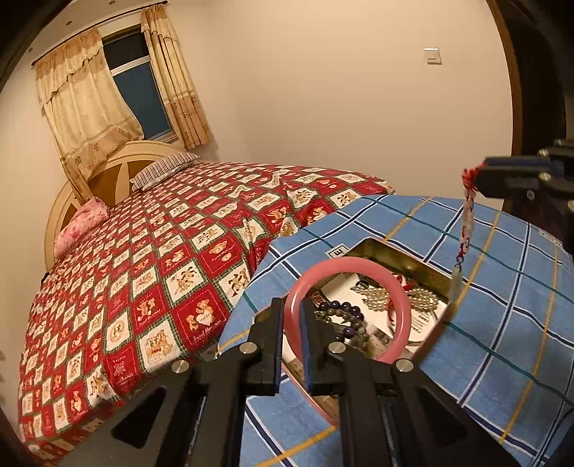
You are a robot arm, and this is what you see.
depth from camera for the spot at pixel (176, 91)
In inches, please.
about 59.6 in
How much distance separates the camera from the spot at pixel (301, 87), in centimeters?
about 136.9 cm
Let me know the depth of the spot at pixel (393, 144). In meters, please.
about 1.179 m
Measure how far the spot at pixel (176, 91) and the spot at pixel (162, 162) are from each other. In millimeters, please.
about 761 mm
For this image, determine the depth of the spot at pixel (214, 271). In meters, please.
about 0.402 m
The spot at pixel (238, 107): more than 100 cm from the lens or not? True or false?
true
